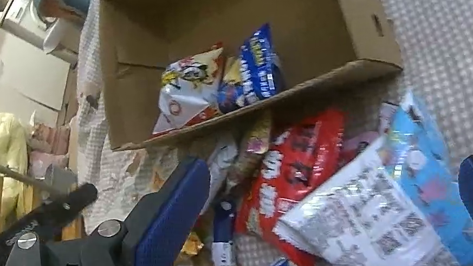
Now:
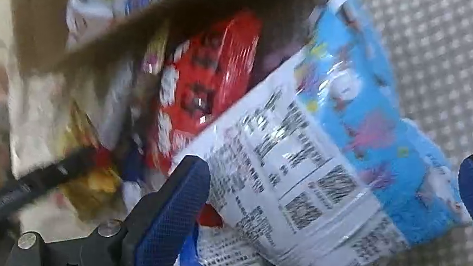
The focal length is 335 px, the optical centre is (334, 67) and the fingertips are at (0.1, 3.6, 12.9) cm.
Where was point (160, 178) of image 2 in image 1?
[253, 236]
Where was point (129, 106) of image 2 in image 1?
[226, 178]
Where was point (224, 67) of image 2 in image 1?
[318, 150]
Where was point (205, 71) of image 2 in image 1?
[303, 153]
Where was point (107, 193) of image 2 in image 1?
[189, 254]
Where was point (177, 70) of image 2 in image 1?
[280, 152]
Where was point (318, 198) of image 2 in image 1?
[399, 234]
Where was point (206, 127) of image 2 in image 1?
[308, 193]
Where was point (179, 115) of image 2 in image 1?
[283, 186]
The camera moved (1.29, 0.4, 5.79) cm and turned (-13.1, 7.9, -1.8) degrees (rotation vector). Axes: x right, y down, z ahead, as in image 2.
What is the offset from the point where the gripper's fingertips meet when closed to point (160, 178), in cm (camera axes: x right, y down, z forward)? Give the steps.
Match in image 1: (253, 236)
Lens distortion: too large to triangulate
Estimated depth: about 21.1 cm
Right of the camera: about -12.8 cm
Down from the camera: about 8.2 cm
From the fingertips = (right, down, depth) - fingertips = (-12.8, 8.2, 21.1) - (0.1, 3.6, 12.9) = (-12.9, 4.6, 8.2) cm
Between the fingers? no
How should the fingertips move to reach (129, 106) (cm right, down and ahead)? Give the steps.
Match in image 1: (226, 178)
Lens distortion: too large to triangulate
Estimated depth: about 17.9 cm
Right of the camera: about -12.8 cm
Down from the camera: about 2.5 cm
From the fingertips = (right, down, depth) - fingertips = (-12.8, 2.5, 17.9) - (0.1, 3.6, 12.9) = (-12.9, -1.1, 5.0) cm
Between the fingers? no
